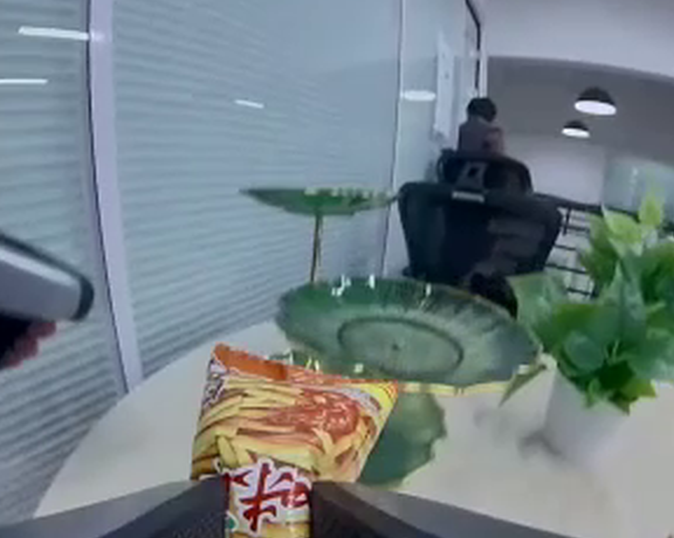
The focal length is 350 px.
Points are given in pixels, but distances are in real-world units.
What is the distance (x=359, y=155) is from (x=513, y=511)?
992 mm

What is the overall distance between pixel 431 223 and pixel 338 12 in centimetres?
69.5

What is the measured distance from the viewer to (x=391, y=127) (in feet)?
4.204

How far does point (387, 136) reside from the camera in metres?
1.260

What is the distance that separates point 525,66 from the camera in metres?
3.055

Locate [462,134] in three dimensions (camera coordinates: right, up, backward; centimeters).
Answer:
(77.6, 82.3, -213.5)

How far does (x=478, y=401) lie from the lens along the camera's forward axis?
0.483 meters

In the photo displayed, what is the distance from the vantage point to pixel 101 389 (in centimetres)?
46.5

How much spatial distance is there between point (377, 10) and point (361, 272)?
2.930 ft

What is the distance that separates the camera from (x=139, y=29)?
418 mm

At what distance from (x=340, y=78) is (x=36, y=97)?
76.5 centimetres

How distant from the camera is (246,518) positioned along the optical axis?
0.090m

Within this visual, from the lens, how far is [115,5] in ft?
1.236

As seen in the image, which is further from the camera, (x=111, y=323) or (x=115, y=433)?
(x=111, y=323)

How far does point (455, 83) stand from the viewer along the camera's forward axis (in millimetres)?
2004

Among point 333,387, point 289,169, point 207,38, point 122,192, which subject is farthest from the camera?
point 289,169

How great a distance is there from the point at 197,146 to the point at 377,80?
0.783 metres

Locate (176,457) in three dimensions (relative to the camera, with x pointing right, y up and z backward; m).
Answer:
(-0.170, -0.205, -0.324)

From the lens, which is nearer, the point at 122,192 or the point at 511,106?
the point at 122,192

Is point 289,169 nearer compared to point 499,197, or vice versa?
point 289,169

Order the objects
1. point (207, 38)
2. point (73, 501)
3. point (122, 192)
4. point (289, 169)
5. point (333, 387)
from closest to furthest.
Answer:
point (333, 387) → point (73, 501) → point (122, 192) → point (207, 38) → point (289, 169)

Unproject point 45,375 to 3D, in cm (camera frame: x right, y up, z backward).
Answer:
(-40.6, -14.4, -37.8)

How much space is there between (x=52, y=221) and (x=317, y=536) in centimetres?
48.1
